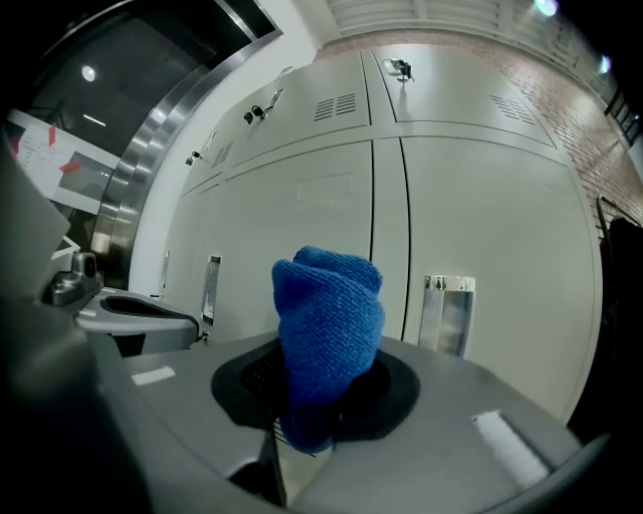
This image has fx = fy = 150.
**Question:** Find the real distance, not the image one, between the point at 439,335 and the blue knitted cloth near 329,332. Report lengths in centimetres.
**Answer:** Approximately 10.0 centimetres.

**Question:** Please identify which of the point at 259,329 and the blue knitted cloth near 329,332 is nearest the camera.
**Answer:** The blue knitted cloth near 329,332.

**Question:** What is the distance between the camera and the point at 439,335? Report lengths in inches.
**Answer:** Approximately 3.6 inches.

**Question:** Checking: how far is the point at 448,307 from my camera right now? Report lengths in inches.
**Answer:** Approximately 3.6 inches.

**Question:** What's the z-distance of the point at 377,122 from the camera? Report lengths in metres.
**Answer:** Approximately 0.147 metres.

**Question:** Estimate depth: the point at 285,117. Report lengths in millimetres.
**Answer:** Approximately 225 millimetres.

